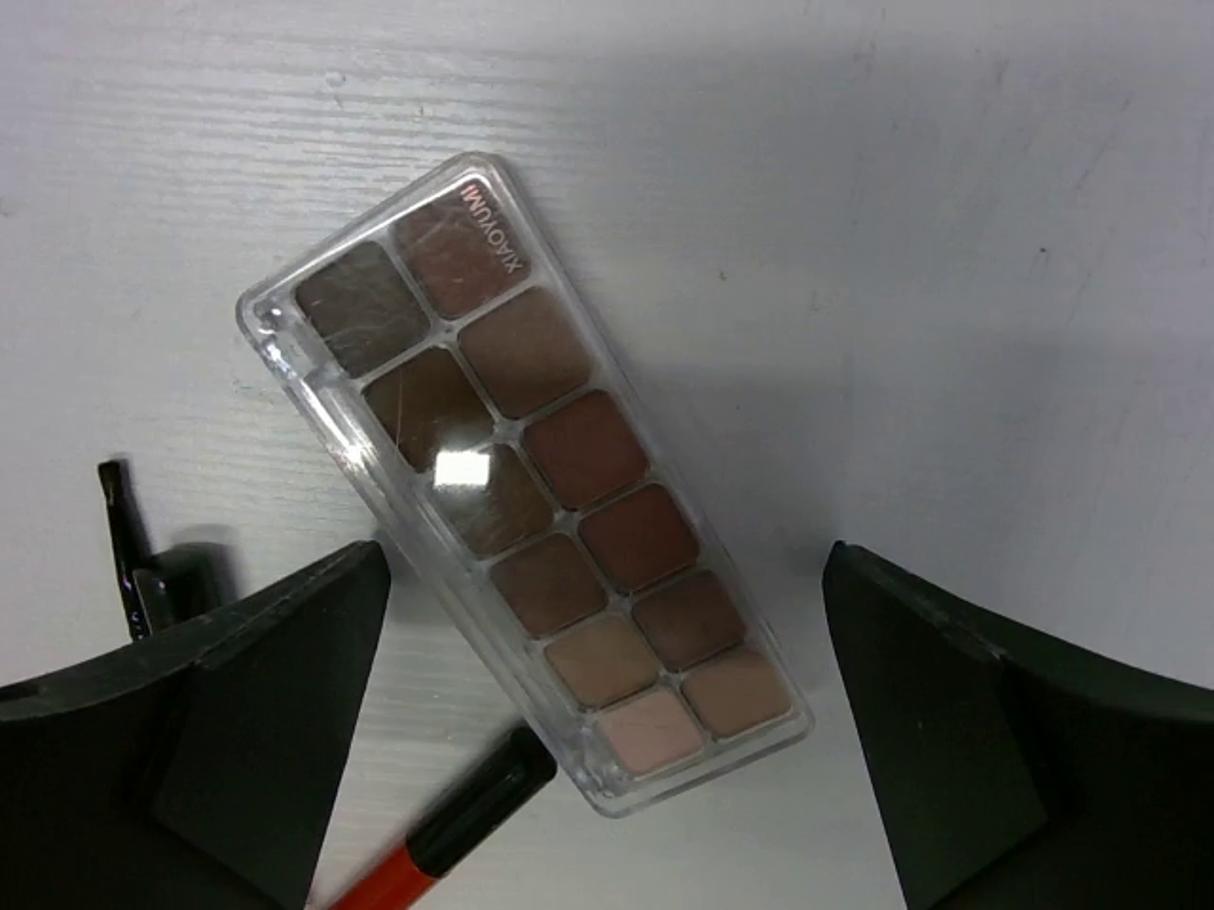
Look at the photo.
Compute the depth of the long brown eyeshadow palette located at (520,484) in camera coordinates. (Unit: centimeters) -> The long brown eyeshadow palette located at (520,484) sits about 14.3 cm away.
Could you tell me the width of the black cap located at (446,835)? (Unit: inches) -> 0.5 in
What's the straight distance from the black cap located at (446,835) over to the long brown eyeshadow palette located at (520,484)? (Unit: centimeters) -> Roughly 8.2 cm in a straight line.
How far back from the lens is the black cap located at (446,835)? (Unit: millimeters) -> Maybe 163 mm.
